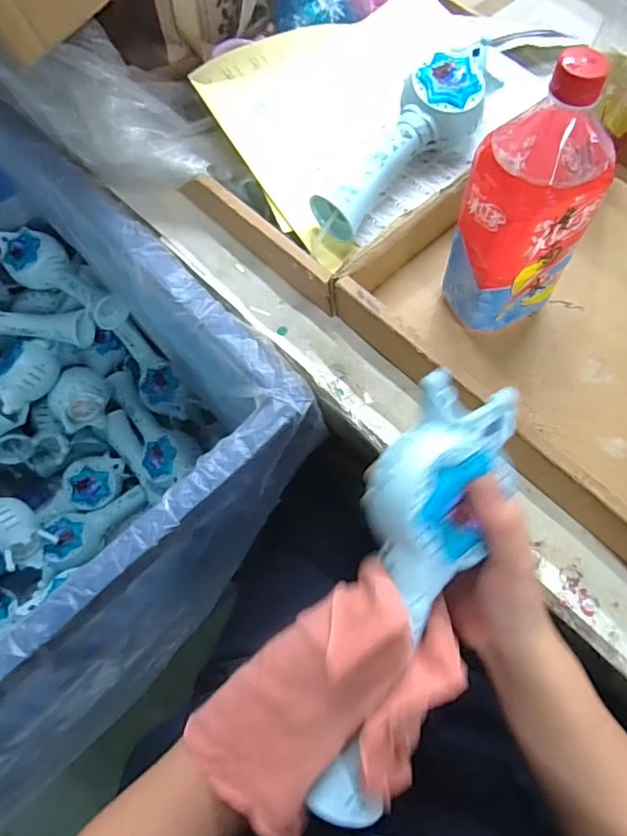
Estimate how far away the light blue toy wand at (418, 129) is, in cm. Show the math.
Edges: (484, 40), (328, 237)
Physical span ≈ 23.0 cm
Apparent span = √((484 - 328)² + (237 - 40)²) = 251 px
Focal length ≈ 530 px
Depth = focal length · physical span / apparent span = 530 · 23.0 / 251 = 48.6 cm
